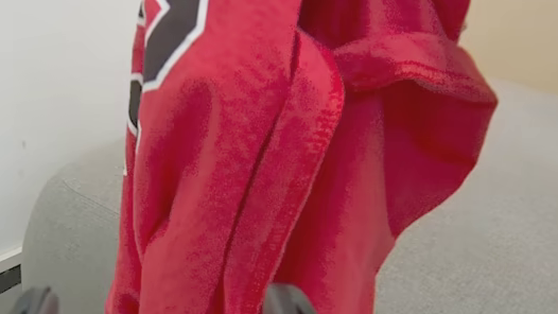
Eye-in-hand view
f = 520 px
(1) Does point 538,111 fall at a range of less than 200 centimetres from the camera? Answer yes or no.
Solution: yes
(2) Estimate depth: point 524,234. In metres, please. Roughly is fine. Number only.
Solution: 0.56
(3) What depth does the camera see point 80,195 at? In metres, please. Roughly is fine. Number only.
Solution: 0.52
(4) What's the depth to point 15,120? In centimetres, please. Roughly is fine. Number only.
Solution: 73
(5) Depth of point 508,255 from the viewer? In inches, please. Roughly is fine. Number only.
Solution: 21
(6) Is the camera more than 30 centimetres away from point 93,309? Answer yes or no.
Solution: yes
